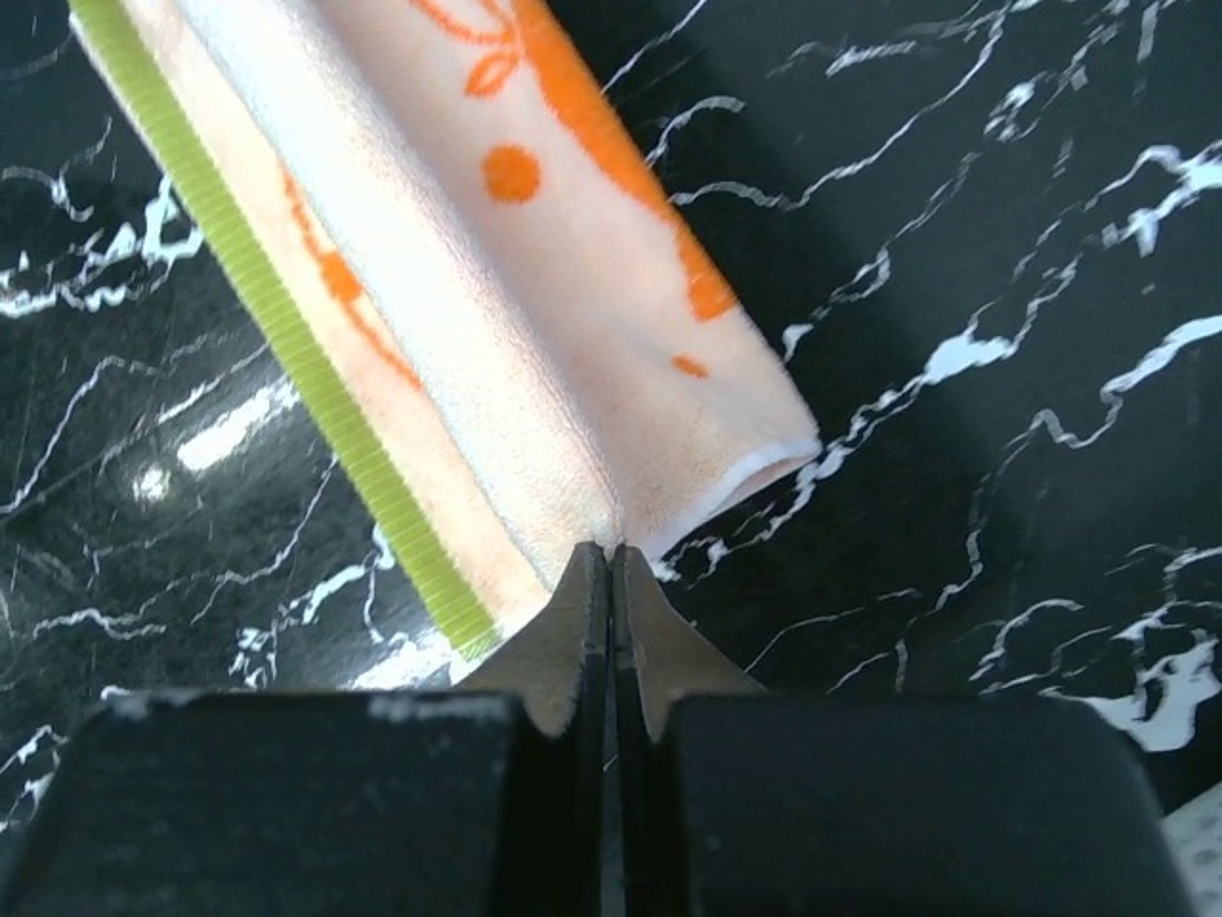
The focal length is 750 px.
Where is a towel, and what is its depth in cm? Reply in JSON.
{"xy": [524, 358], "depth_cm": 15.3}
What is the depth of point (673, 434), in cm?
19.4
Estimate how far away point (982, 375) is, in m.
0.23
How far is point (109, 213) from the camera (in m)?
0.24
